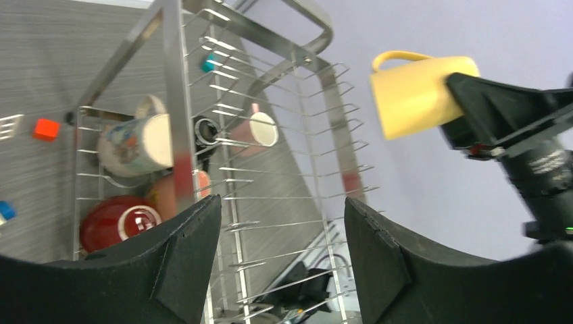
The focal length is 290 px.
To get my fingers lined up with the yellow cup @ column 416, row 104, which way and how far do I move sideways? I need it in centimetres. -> right: 13.7
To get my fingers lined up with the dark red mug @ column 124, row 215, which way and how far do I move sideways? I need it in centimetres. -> left: 21.3
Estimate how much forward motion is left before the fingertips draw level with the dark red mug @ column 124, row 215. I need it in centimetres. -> 11.3
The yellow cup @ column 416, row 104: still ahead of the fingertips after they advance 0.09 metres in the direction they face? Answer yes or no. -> Yes
